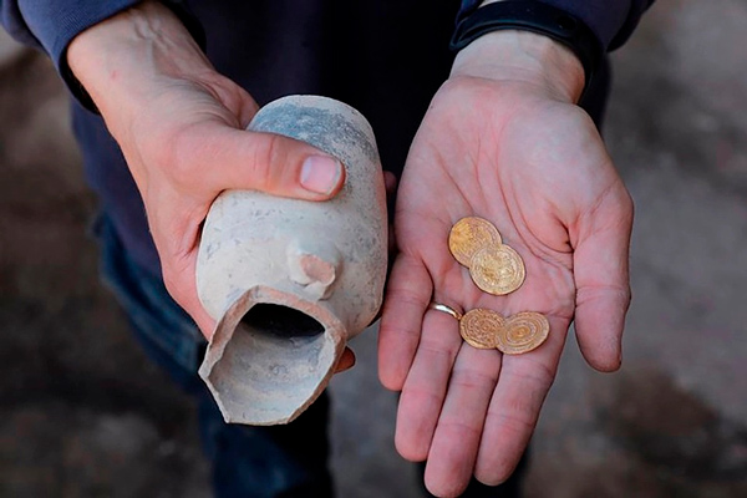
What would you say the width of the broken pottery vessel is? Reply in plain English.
Roughly 0.071 meters.

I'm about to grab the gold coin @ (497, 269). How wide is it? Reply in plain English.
0.023 meters or so.

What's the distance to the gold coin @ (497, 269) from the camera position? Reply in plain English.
The camera is 0.600 meters from the gold coin @ (497, 269).

